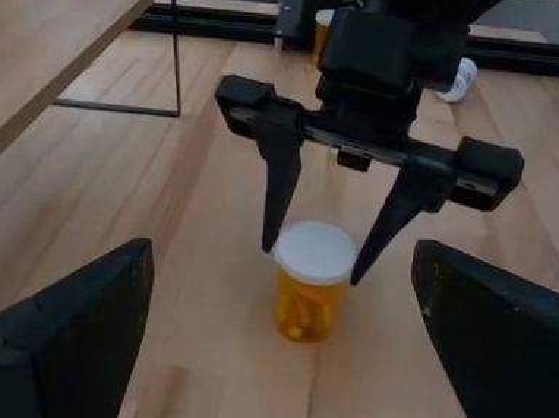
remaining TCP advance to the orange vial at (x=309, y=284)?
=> 13.1 cm
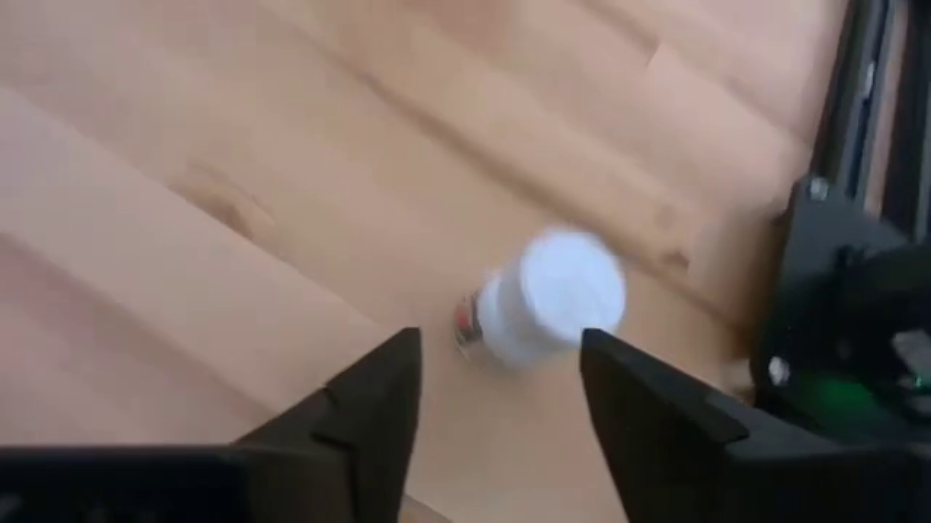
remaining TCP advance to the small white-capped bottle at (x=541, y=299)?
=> 1.8 cm
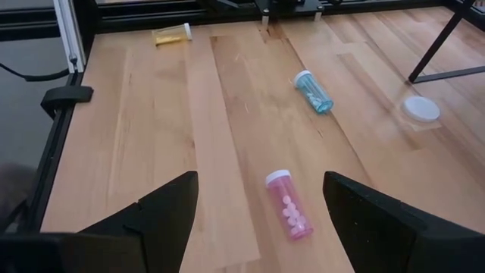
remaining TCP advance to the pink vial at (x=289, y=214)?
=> 9.9 cm
